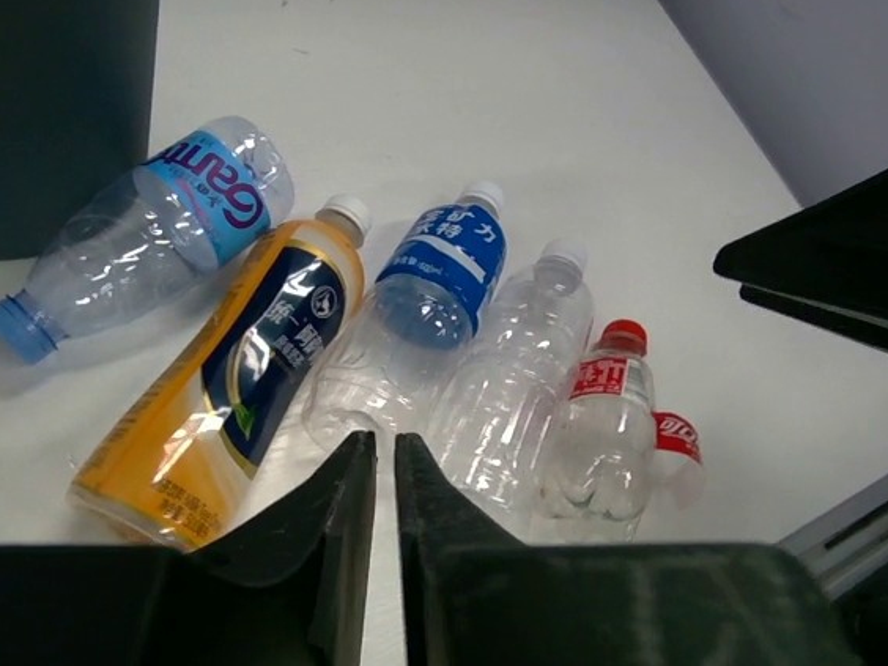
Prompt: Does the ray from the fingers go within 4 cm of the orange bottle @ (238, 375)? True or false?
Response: false

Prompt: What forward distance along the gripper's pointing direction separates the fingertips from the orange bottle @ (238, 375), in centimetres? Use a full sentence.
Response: The forward distance from the fingertips along the gripper's axis to the orange bottle @ (238, 375) is 8.9 cm.

